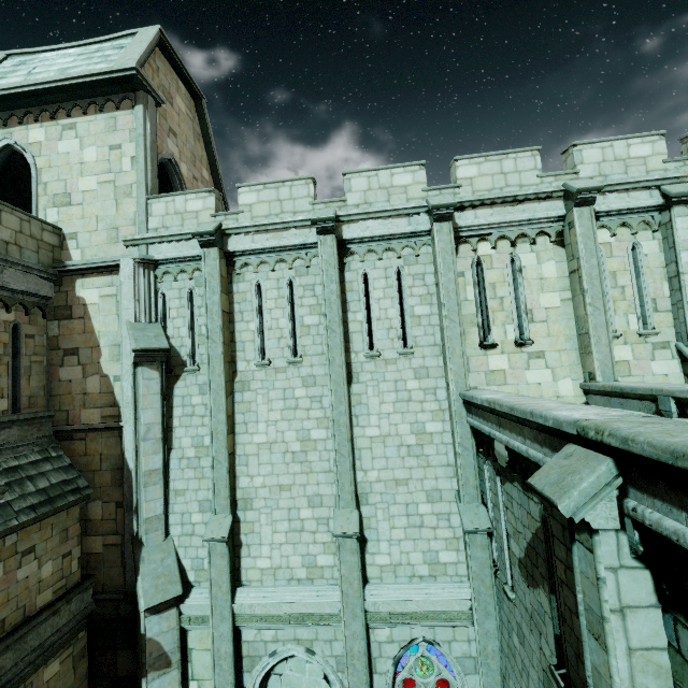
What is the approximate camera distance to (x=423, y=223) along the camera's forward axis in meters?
9.77

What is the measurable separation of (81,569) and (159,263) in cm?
918

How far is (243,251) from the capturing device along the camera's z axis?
10203mm

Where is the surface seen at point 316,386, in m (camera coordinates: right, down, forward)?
(-0.79, 1.22, 9.88)

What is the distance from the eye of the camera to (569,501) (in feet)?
10.8

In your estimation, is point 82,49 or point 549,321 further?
point 82,49

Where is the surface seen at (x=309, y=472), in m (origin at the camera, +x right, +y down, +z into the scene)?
(-0.97, 3.56, 9.53)

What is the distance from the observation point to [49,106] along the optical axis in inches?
439

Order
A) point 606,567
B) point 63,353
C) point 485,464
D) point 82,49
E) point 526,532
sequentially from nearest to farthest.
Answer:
1. point 606,567
2. point 526,532
3. point 485,464
4. point 63,353
5. point 82,49

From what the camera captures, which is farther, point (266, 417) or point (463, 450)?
point (266, 417)

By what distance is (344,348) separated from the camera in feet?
31.9

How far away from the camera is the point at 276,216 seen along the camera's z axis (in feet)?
33.4

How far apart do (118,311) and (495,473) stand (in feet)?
37.1

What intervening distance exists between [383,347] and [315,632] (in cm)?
767

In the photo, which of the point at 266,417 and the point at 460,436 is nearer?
the point at 460,436

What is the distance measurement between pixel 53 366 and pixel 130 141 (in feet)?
24.3

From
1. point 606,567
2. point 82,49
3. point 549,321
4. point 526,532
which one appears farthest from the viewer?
point 82,49

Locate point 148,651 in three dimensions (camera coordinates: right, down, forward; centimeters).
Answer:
(-483, 762, 852)

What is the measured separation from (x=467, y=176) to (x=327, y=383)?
7.08m

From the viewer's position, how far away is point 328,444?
9.59 metres

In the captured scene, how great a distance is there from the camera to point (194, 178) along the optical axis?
563 inches

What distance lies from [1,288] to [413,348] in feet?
36.3

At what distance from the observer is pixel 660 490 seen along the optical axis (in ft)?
9.39
